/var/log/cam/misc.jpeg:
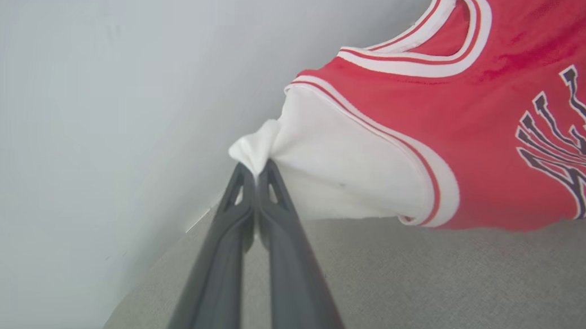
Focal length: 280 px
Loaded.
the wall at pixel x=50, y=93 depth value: 36.9 cm
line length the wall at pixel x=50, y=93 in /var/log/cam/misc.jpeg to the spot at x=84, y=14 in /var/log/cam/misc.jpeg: 13.2 cm
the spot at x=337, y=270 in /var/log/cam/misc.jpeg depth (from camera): 33.7 cm
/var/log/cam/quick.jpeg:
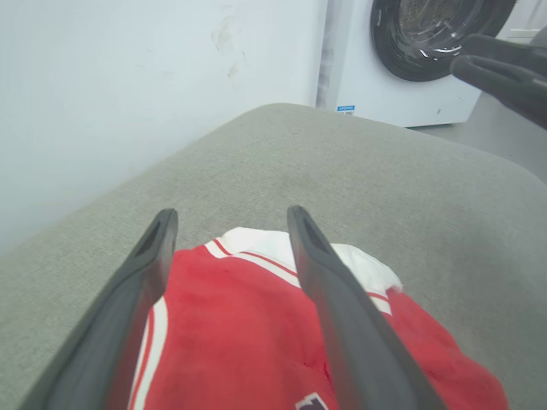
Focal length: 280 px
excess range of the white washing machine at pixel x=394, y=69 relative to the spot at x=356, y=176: 78.8 cm
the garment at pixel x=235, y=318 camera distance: 17.6 cm
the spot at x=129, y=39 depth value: 46.3 cm
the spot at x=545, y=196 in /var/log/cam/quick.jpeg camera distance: 36.4 cm
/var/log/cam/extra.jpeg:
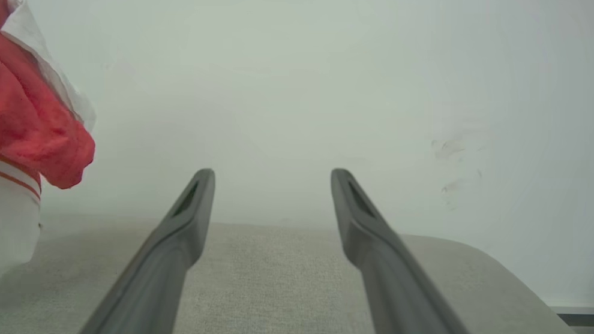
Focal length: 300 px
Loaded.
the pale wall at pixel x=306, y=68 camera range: 56.6 cm
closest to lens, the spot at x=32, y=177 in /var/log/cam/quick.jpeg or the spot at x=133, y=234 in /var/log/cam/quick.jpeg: the spot at x=133, y=234 in /var/log/cam/quick.jpeg
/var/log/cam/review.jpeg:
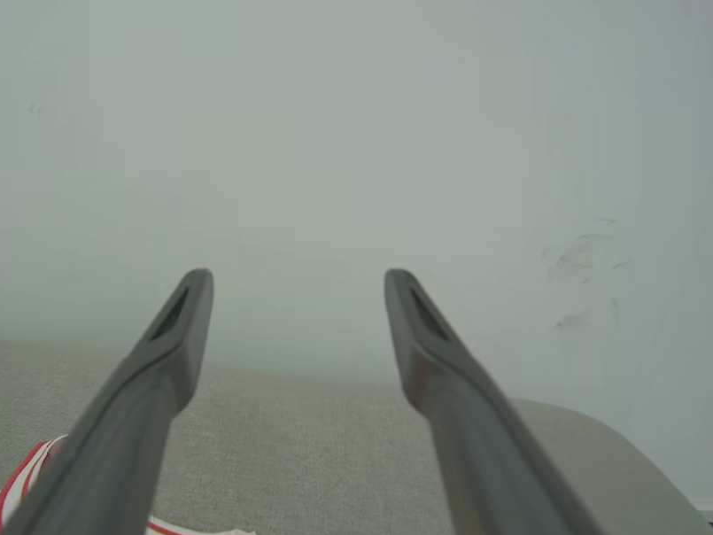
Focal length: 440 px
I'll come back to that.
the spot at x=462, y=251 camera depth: 60.3 cm
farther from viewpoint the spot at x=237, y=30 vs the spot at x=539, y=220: the spot at x=539, y=220
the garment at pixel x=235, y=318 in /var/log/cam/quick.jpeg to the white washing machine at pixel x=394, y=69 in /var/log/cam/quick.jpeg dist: 129.2 cm
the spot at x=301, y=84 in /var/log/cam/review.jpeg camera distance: 52.8 cm
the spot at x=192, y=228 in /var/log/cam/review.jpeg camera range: 58.1 cm
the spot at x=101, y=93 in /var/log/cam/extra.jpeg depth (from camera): 56.8 cm
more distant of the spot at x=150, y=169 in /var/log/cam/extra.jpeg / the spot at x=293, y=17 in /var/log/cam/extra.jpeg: the spot at x=150, y=169 in /var/log/cam/extra.jpeg
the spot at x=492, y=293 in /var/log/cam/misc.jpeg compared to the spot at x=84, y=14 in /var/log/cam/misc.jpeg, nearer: the spot at x=492, y=293 in /var/log/cam/misc.jpeg
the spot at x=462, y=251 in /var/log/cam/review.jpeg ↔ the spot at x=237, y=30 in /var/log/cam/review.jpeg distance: 40.4 cm
